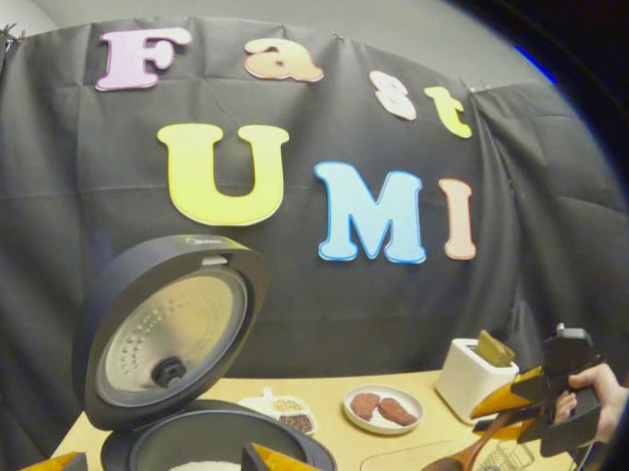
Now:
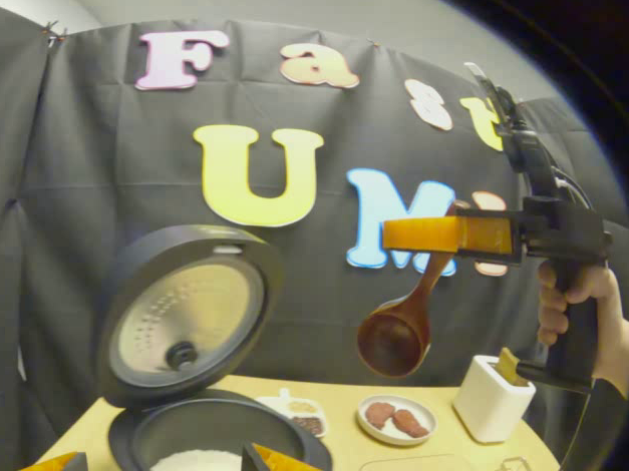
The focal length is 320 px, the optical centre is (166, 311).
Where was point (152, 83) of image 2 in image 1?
[113, 84]
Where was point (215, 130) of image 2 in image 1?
[179, 130]
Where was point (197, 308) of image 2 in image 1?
[182, 321]
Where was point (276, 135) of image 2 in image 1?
[242, 132]
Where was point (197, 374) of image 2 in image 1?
[185, 387]
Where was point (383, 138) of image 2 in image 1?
[349, 131]
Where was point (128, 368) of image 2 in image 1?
[115, 389]
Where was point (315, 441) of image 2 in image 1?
[311, 442]
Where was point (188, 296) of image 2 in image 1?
[173, 311]
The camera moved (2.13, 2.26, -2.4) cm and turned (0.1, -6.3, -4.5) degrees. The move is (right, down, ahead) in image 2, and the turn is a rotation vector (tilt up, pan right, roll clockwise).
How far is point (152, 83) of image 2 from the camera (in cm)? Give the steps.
In image 1: (113, 84)
Lens distortion: too large to triangulate
Estimated depth ≈ 77.6 cm
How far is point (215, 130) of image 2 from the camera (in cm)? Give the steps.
In image 1: (179, 130)
Lens distortion: too large to triangulate
Estimated depth ≈ 78.6 cm
